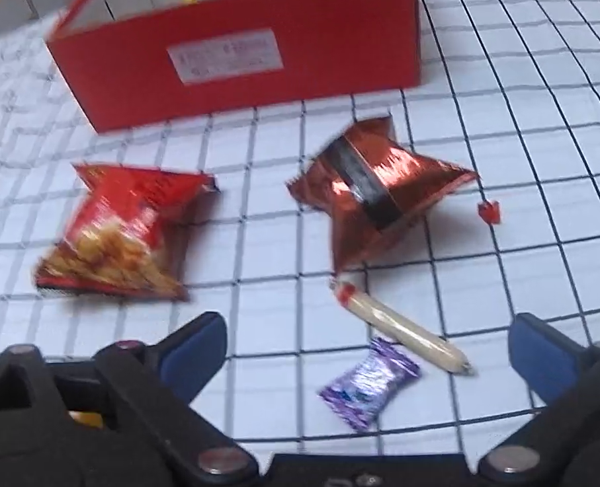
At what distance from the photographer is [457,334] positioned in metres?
0.243

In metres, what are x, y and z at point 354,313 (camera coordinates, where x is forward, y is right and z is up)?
(0.263, 0.029, -0.038)

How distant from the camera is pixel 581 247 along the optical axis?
251 millimetres

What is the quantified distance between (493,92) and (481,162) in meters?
0.074

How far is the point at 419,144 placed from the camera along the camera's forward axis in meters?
0.322

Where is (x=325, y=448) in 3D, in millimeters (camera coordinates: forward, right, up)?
(226, 10, -100)

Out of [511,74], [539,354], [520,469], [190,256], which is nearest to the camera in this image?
[520,469]

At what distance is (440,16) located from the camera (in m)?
0.408

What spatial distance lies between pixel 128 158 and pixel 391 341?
25.6 cm

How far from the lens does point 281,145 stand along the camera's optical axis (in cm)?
34.9

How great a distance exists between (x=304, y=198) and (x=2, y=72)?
515 millimetres

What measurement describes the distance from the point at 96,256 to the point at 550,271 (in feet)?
0.846

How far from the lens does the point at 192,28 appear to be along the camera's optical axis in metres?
0.311

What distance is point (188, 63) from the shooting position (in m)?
0.338

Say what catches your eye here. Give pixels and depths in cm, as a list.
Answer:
- sausage stick (407, 332): 24.0 cm
- red box (248, 58): 33.5 cm
- dark red foil bag (374, 189): 24.4 cm
- purple candy (372, 380): 23.5 cm
- red chip bag (123, 230): 26.8 cm

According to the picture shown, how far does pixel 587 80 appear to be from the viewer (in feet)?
1.067

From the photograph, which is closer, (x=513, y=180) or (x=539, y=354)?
(x=539, y=354)

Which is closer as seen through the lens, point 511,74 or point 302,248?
point 302,248
